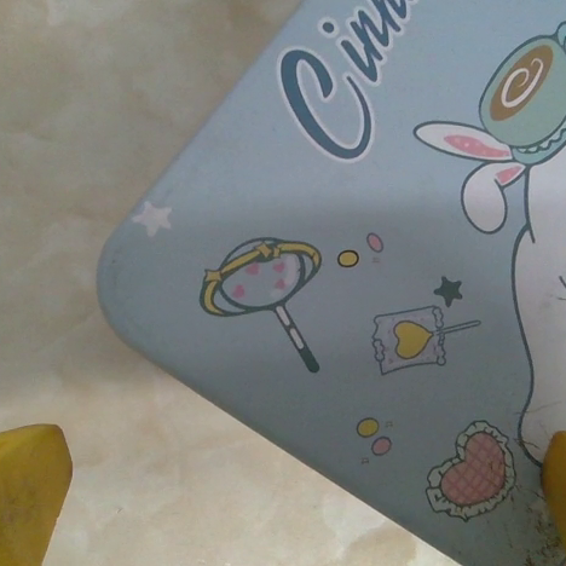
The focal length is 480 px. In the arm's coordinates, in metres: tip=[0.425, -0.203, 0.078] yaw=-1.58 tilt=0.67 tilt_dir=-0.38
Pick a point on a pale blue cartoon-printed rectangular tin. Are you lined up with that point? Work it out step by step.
Pale blue cartoon-printed rectangular tin: pixel (414, 256)
Spot straight below the gripper: (306, 453)
Offset right in the picture ≈ 0.017 m
Offset up in the picture ≈ 0.038 m
Picture right, in the arm's axes = (cos(yaw), sin(yaw)) = (cos(-1.58), sin(-1.58)) = (-0.009, -1.000)
Picture up, in the arm's axes = (-sin(yaw), cos(yaw)) = (1.000, -0.009)
Move = offset right × picture right + offset up × picture up = 0.017 × (-0.009, -1.000) + 0.038 × (1.000, -0.009) = (0.038, -0.017) m
Target = tip + move = (0.425, -0.203) + (0.038, -0.017) = (0.463, -0.220) m
Length of the move = √(0.038² + (-0.017)²) = 0.042 m
Lined up (within 0.02 m)? 0.042 ≥ 0.02, so no
